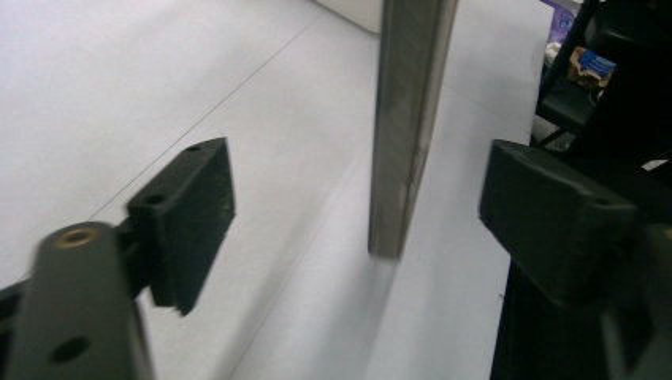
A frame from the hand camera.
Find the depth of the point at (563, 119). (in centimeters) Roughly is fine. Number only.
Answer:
70
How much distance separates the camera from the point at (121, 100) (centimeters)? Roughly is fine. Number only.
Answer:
19
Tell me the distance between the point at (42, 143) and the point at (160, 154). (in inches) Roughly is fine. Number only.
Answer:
2
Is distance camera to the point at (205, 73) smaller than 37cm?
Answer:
Yes
